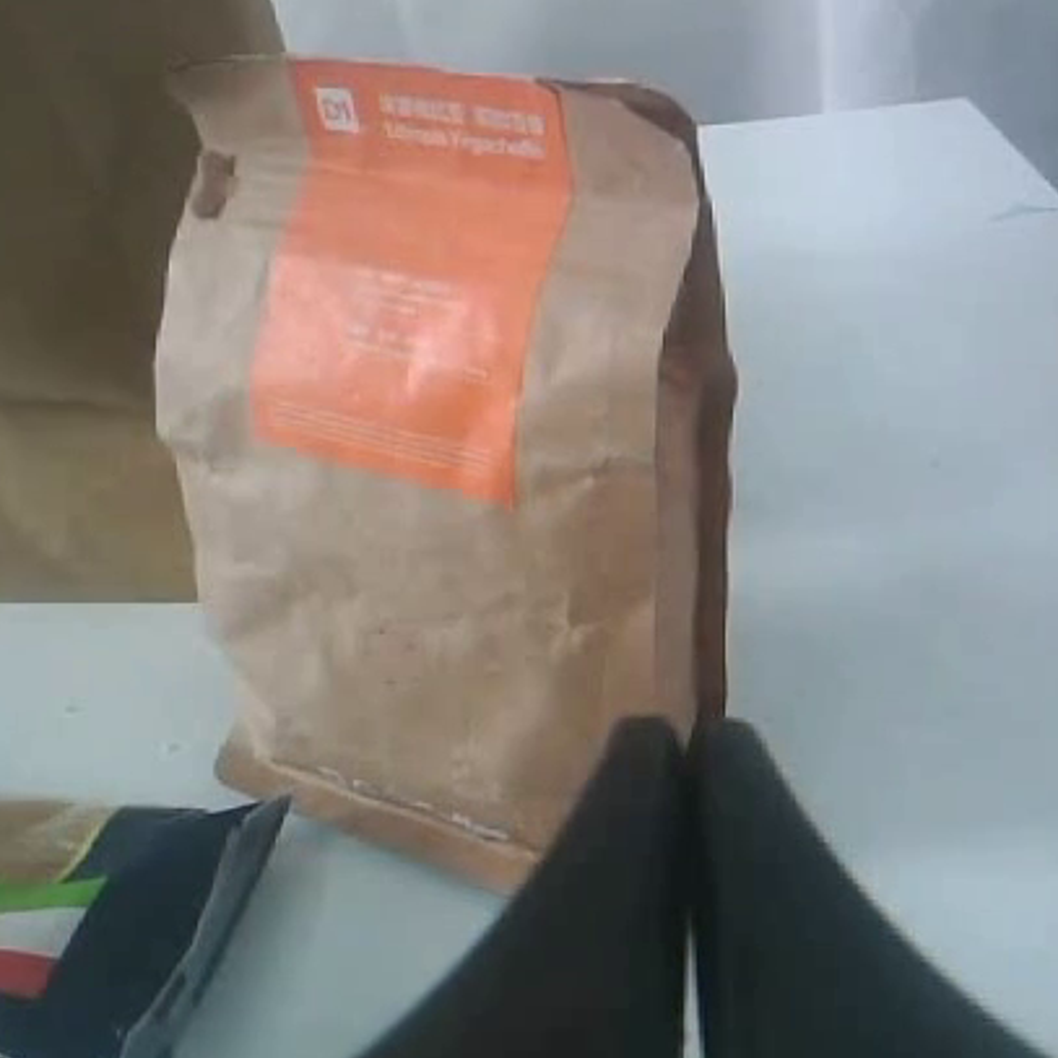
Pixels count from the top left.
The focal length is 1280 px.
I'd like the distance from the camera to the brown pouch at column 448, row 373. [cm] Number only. 26.5
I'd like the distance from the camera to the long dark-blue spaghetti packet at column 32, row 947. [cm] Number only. 29.6
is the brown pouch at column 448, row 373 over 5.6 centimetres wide yes
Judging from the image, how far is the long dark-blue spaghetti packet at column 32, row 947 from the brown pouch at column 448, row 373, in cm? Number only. 16.7
